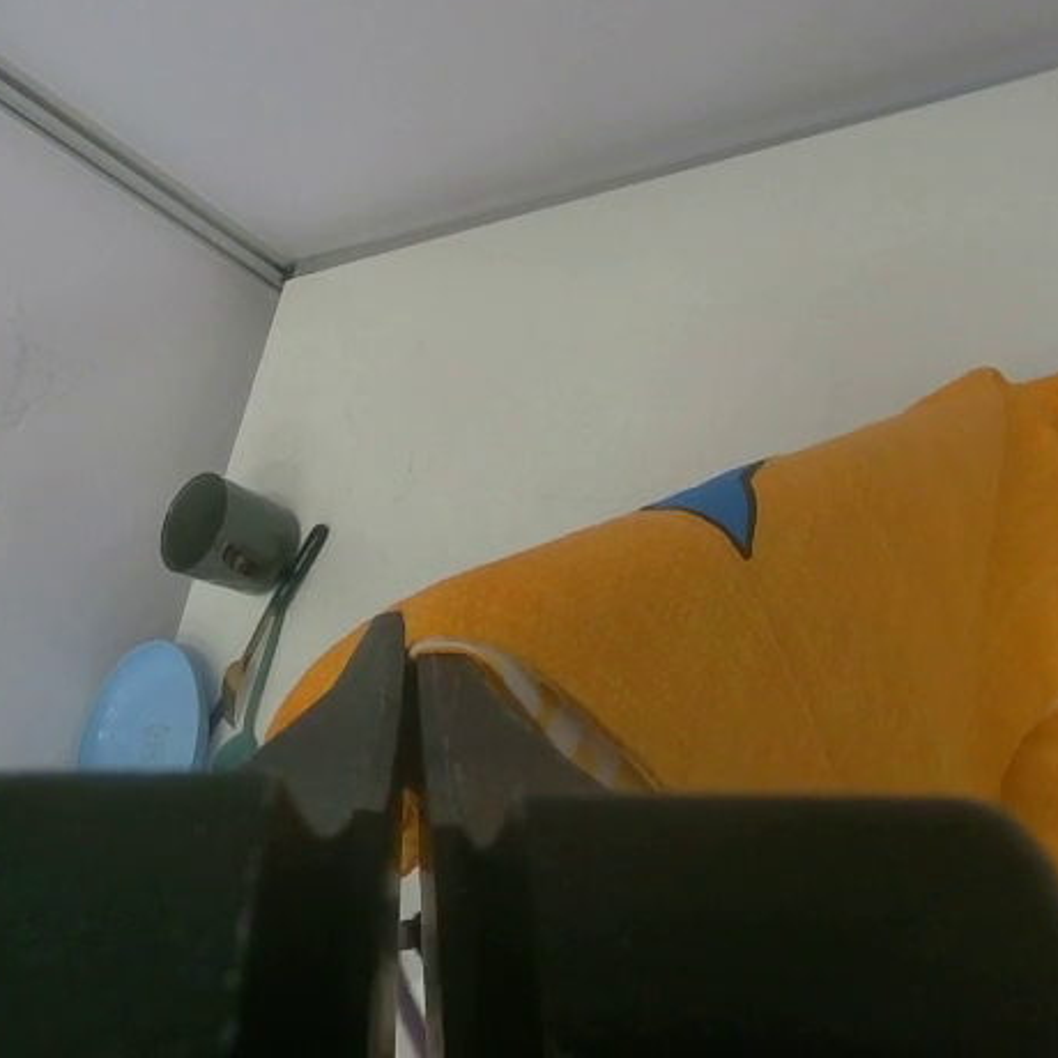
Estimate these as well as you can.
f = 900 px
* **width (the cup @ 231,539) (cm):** 8.0
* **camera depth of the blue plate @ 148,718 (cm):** 84.7
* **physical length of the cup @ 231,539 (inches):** 4.6
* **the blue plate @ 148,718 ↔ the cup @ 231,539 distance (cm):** 23.6
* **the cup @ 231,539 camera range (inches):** 28.5
